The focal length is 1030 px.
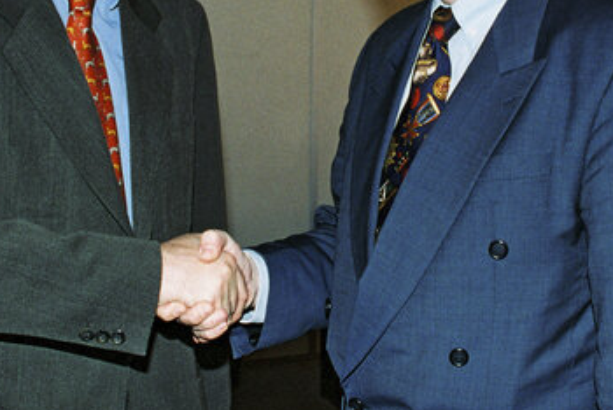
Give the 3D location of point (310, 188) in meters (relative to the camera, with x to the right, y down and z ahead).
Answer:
(0.03, -0.09, 5.58)

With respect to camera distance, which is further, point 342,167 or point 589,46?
point 342,167

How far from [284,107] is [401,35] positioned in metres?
3.62

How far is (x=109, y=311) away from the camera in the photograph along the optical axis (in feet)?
5.38

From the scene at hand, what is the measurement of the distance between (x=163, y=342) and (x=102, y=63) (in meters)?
0.51

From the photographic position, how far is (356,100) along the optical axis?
1898 millimetres

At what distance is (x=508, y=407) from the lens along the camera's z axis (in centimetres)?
143

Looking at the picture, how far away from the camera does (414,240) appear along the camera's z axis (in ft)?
4.85

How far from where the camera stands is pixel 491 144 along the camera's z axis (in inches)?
57.0

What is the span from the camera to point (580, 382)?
1447mm

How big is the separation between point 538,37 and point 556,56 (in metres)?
0.06

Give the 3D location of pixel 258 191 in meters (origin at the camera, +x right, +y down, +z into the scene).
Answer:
(-0.25, -0.07, 5.48)

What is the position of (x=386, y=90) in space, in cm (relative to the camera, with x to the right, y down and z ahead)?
(14, -20, 180)

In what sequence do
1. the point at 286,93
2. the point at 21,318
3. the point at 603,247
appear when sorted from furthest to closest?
the point at 286,93 > the point at 21,318 > the point at 603,247

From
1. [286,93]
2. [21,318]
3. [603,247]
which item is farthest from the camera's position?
[286,93]

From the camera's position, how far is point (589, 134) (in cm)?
138

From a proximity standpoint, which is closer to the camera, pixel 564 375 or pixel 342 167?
pixel 564 375

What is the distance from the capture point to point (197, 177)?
2104 mm

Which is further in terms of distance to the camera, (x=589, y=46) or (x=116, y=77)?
(x=116, y=77)

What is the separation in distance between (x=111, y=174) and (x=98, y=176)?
0.08 ft

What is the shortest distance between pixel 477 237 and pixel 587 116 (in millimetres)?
229

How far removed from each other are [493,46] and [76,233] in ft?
2.32

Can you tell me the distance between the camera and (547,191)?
1.42 m
